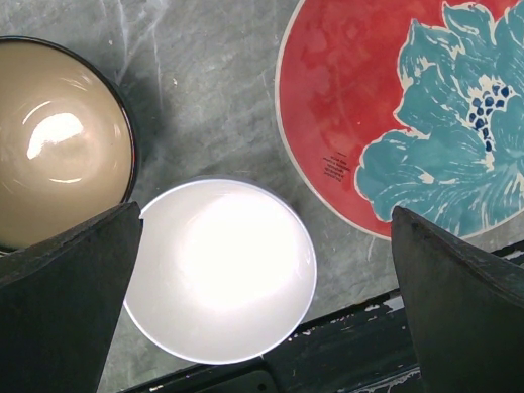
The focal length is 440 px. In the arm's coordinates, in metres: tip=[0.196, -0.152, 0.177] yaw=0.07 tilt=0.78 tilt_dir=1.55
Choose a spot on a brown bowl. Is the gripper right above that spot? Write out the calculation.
Brown bowl: at (22, 143)
Spot straight below the gripper: (253, 163)
Gap right in the picture: about -0.152 m
Gap up in the picture: about 0.015 m
Picture right, in the arm's axes = (cos(yaw), sin(yaw)) = (cos(0.07), sin(0.07)) = (0.998, 0.070)
Picture up, in the arm's axes = (-sin(yaw), cos(yaw)) = (-0.070, 0.998)
Move = gap right * picture right + gap up * picture up = -0.152 * (0.998, 0.070) + 0.015 * (-0.070, 0.998) = (-0.153, 0.004) m
Goal = tip + move = (0.196, -0.152) + (-0.153, 0.004) = (0.043, -0.148) m
Length of the move = sqrt((-0.153)^2 + 0.004^2) = 0.153 m
Lined up (within 0.02 m)? 0.153 >= 0.02, so no
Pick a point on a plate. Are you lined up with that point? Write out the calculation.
Plate: at (435, 58)
Spot straight below the gripper: (253, 163)
Gap right in the picture: about 0.125 m
Gap up in the picture: about 0.075 m
Picture right, in the arm's axes = (cos(yaw), sin(yaw)) = (cos(0.07), sin(0.07)) = (0.998, 0.070)
Picture up, in the arm's axes = (-sin(yaw), cos(yaw)) = (-0.070, 0.998)
Move = gap right * picture right + gap up * picture up = 0.125 * (0.998, 0.070) + 0.075 * (-0.070, 0.998) = (0.119, 0.084) m
Goal = tip + move = (0.196, -0.152) + (0.119, 0.084) = (0.315, -0.068) m
Length of the move = sqrt(0.119^2 + 0.084^2) = 0.146 m
Lined up (within 0.02 m)? 0.146 >= 0.02, so no
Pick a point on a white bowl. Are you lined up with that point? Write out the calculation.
White bowl: at (221, 287)
Spot straight below the gripper: (253, 163)
Gap right in the picture: about -0.023 m
Gap up in the picture: about -0.086 m
Picture right, in the arm's axes = (cos(yaw), sin(yaw)) = (cos(0.07), sin(0.07)) = (0.998, 0.070)
Picture up, in the arm's axes = (-sin(yaw), cos(yaw)) = (-0.070, 0.998)
Move = gap right * picture right + gap up * picture up = -0.023 * (0.998, 0.070) + (-0.086) * (-0.070, 0.998) = (-0.017, -0.087) m
Goal = tip + move = (0.196, -0.152) + (-0.017, -0.087) = (0.179, -0.239) m
Length of the move = sqrt((-0.017)^2 + (-0.087)^2) = 0.089 m
Lined up (within 0.02 m)? 0.089 >= 0.02, so no
